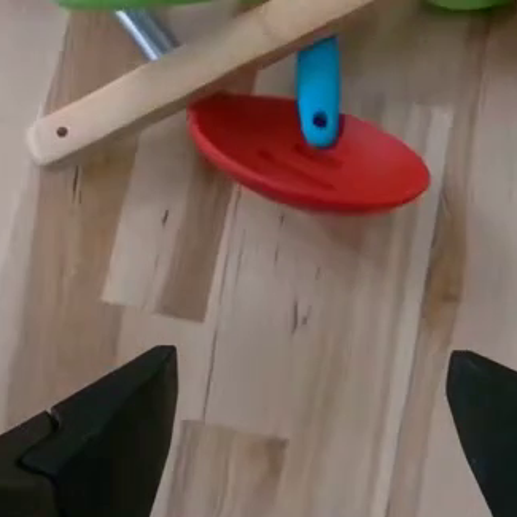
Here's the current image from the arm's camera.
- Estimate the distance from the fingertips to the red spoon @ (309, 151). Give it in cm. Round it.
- 13 cm
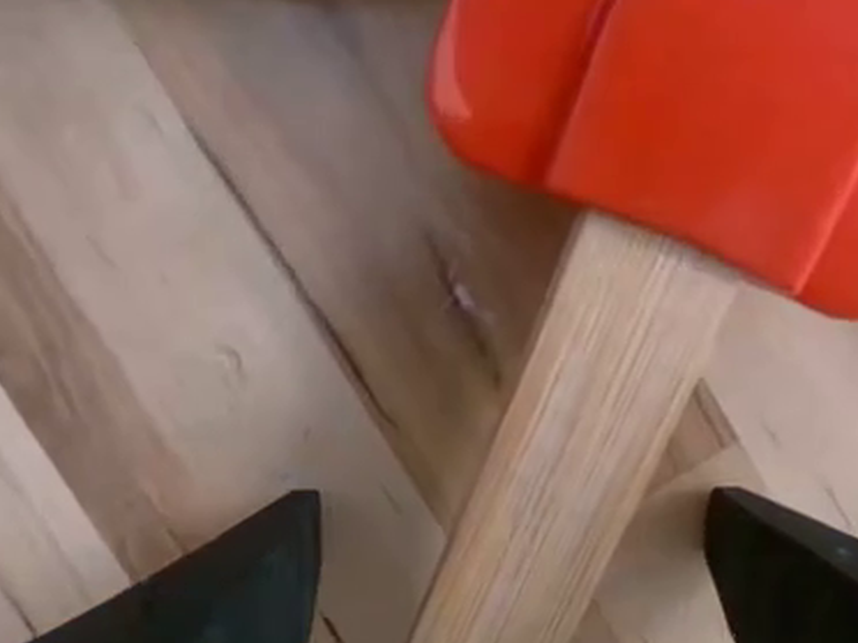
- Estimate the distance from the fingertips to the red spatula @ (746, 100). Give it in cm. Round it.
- 7 cm
